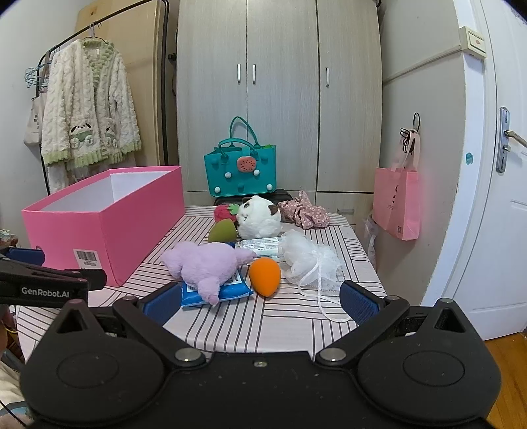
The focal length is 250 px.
1. How wide is the plush at (259, 218), so I know how far to open the claw?
0.07 m
2. Guess how far the plush at (259, 218) is from the lens.
0.39 m
3. closer to camera: the green sponge at (224, 231) or the orange sponge at (264, 271)?
the orange sponge
4. Could you tell me the width of the orange sponge at (264, 271)?
0.04 m
5. I'm wondering how far the pink box at (107, 221) is from the teal bag at (246, 170).
0.79 m
6. Roughly how far is the orange sponge at (264, 271) from the green sponge at (224, 231) in the actual scene?
0.14 m
